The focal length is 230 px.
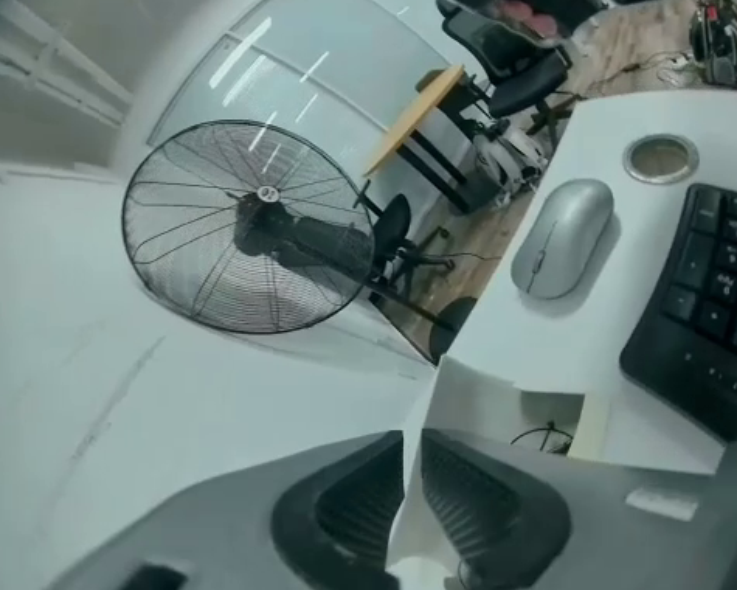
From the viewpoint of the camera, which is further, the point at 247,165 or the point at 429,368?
the point at 429,368

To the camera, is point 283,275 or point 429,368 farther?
point 429,368

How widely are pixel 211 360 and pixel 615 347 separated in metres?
0.537

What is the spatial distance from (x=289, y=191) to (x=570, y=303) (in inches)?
34.26

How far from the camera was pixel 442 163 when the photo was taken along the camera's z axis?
1.748m

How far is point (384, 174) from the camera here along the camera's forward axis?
6.080 feet

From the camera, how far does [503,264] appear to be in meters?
0.199

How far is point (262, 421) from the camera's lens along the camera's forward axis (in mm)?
324

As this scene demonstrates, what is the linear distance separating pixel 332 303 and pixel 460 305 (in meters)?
0.745

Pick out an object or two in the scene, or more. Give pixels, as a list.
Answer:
- glasses case (501, 404)

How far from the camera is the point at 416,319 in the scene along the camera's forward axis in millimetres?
1520

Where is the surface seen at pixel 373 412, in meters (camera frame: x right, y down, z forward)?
(0.006, 0.266, 0.494)

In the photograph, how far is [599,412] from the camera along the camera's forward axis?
0.078 meters

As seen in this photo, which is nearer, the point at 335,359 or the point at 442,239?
the point at 335,359

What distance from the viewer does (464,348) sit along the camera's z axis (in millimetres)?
198

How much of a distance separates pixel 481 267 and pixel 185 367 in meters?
1.333

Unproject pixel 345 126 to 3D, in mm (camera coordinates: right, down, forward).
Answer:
(-215, -1347, 1705)

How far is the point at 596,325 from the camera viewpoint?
0.107 meters
